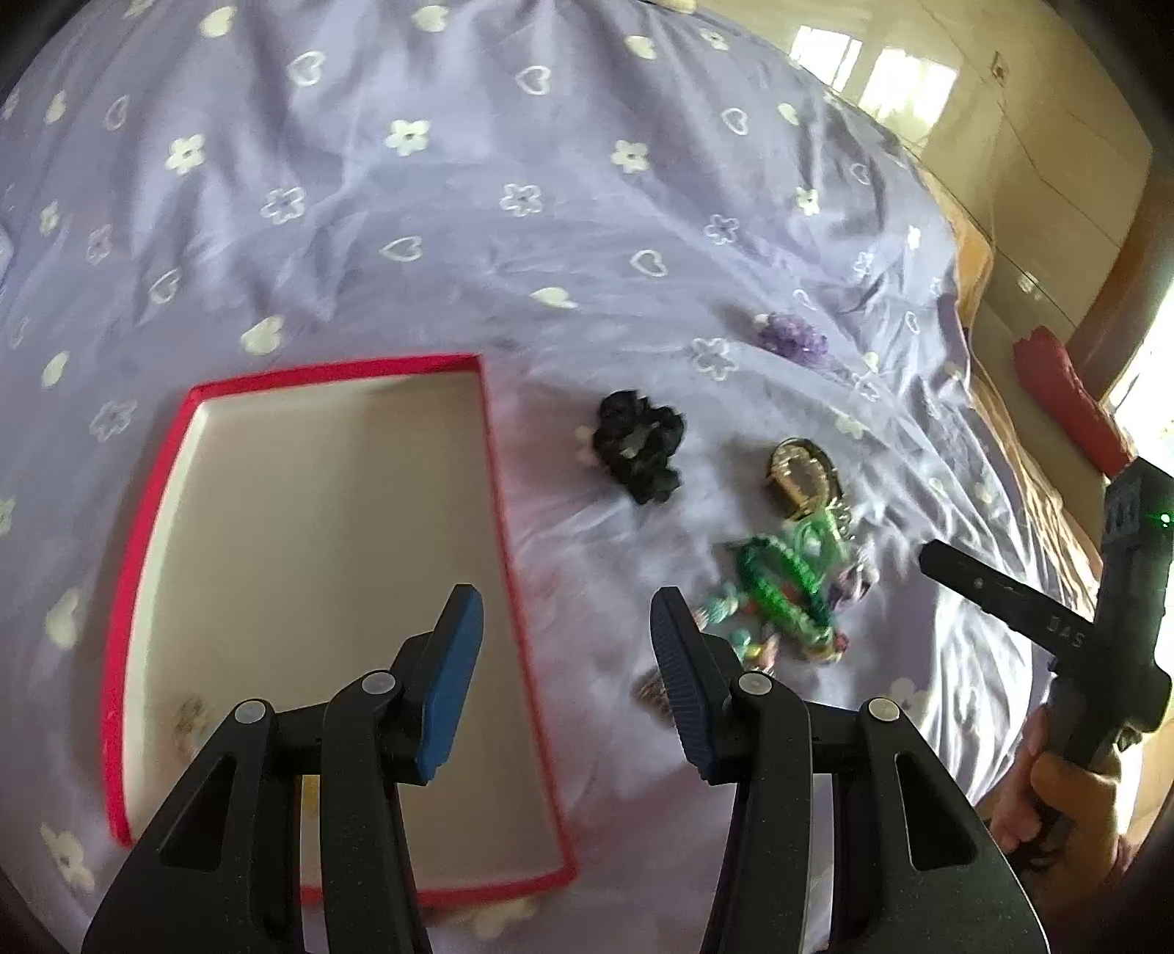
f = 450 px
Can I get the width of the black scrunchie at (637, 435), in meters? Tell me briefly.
Measured across, the black scrunchie at (637, 435) comes to 0.051m.

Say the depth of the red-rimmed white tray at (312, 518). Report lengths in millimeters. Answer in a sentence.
The red-rimmed white tray at (312, 518) appears at a camera distance of 218mm.

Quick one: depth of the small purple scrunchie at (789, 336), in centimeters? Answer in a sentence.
The distance between the lens and the small purple scrunchie at (789, 336) is 39.0cm.

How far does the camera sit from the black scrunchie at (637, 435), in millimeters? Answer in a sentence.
The range from the camera to the black scrunchie at (637, 435) is 267mm.

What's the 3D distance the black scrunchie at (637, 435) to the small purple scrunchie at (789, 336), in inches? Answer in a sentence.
The straight-line distance between the black scrunchie at (637, 435) and the small purple scrunchie at (789, 336) is 9.6in.

